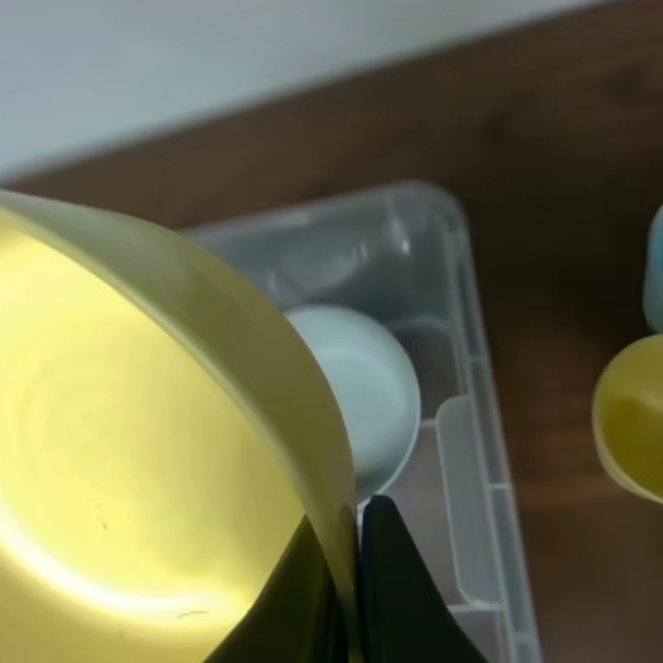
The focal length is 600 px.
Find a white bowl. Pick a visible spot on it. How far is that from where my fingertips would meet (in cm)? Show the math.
Where the fingertips would meet: at (345, 548), depth ~ 9.5 cm
White bowl: at (361, 358), depth ~ 32.6 cm
Ahead = object depth - fingertip depth = 32.6 - 9.5 = 23.1 cm
Right of the fingertips ~ 0.9 cm
Down from the fingertips ~ -1.9 cm
Straight-line distance = sqrt(ahead**2 + right**2 + down**2) = sqrt(23.1**2 + 0.9**2 + (-1.9)**2) = 23.2 cm
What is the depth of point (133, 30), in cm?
39.8
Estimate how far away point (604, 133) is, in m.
0.404
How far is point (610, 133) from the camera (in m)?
0.402
